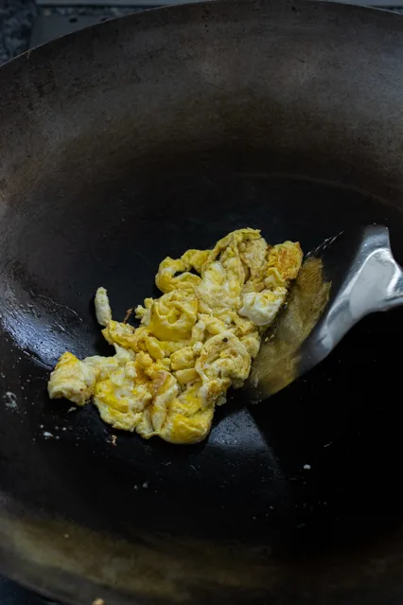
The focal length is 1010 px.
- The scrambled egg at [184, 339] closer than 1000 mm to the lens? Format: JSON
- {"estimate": true}
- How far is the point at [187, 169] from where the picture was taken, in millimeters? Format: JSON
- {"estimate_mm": 621}
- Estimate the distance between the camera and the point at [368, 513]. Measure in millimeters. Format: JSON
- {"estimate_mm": 509}
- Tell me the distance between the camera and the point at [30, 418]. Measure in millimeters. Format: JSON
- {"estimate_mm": 533}
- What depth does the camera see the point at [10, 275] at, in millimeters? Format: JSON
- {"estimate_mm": 561}
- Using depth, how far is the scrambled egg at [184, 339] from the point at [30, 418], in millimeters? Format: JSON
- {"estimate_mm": 101}
